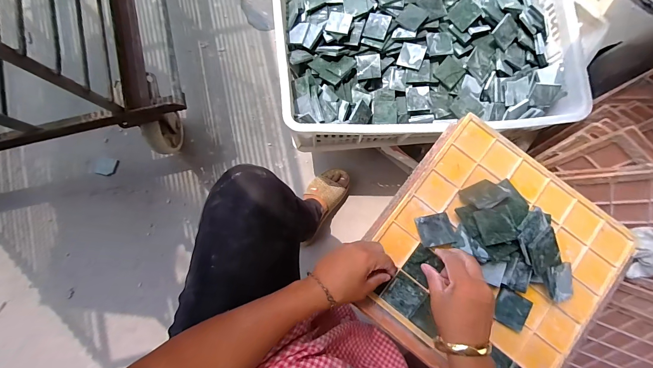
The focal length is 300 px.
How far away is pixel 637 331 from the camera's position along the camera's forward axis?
58.3cm

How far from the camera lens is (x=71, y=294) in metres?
0.678

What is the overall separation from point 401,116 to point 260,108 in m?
0.388

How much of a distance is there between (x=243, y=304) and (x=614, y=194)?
0.648m

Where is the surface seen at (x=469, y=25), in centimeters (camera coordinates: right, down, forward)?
(28.0, -31.0, 58.3)

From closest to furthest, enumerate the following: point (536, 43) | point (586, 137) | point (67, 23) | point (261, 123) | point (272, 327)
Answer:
point (272, 327), point (67, 23), point (586, 137), point (536, 43), point (261, 123)

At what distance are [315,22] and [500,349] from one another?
66.1cm

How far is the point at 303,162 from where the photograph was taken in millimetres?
823

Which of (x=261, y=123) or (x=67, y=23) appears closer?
(x=67, y=23)

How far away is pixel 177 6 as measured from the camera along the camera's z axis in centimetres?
76.6

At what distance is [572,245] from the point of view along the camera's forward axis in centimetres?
44.0

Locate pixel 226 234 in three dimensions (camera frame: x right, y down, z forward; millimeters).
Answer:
(-122, 61, 362)

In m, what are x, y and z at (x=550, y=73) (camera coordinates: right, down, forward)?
(0.439, -0.218, 0.587)

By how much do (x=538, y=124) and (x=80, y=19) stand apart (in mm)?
807

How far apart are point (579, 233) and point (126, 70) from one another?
828 mm

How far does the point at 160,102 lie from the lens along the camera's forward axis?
0.599m

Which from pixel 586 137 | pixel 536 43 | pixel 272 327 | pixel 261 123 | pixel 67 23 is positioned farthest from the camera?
pixel 261 123

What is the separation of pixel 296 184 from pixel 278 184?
391mm

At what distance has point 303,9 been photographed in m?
0.636

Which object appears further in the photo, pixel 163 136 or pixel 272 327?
pixel 163 136

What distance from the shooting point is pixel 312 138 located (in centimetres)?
61.1

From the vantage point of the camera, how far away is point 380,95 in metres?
0.609

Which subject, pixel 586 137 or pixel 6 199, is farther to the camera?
pixel 6 199
